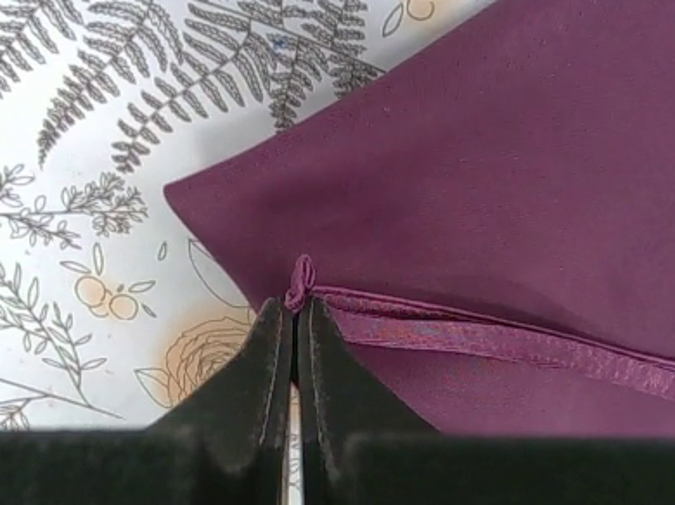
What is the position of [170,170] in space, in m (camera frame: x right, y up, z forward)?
(-0.045, 0.022, 0.182)

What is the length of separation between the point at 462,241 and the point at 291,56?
2.68 inches

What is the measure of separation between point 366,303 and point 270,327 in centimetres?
7.3

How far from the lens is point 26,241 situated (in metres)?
0.189

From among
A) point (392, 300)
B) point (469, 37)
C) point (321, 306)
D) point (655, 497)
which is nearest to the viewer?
point (655, 497)

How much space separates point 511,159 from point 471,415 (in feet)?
0.252

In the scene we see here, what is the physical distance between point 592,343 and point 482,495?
0.594ft

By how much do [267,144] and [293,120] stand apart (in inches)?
0.46

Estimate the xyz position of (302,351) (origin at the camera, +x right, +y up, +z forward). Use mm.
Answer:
(-6, -16, 110)

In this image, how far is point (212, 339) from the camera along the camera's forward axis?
0.201 m

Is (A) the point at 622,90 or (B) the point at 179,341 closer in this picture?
(A) the point at 622,90

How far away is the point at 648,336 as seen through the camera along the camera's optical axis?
20.1 centimetres

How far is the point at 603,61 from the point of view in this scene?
17.1 cm

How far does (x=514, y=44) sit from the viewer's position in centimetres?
16.7

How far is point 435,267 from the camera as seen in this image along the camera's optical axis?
191mm

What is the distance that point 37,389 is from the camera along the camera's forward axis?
8.13 inches

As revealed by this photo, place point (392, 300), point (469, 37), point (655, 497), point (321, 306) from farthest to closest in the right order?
1. point (392, 300)
2. point (469, 37)
3. point (321, 306)
4. point (655, 497)

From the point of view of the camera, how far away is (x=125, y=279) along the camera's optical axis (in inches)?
7.61

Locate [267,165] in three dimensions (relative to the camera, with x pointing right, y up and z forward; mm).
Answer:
(-18, 22, 171)

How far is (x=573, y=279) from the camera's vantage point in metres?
0.194

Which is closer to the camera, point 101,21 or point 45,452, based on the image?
point 45,452

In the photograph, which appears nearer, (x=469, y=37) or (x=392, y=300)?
(x=469, y=37)

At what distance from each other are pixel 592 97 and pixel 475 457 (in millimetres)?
160
